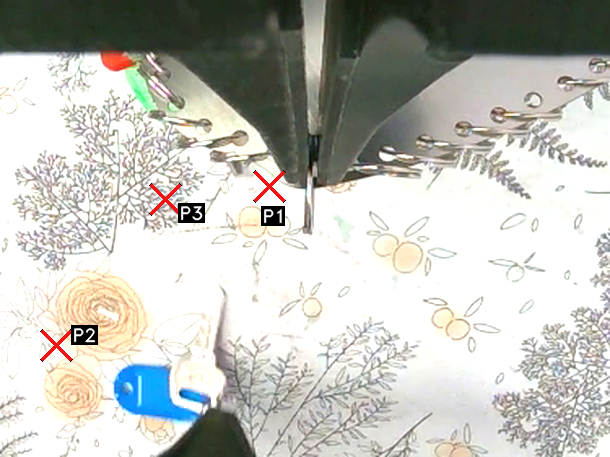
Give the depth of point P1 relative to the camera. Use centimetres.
23.8
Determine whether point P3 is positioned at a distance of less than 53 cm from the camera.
Yes
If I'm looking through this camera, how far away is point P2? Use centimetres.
26.7
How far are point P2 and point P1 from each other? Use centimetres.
11.7
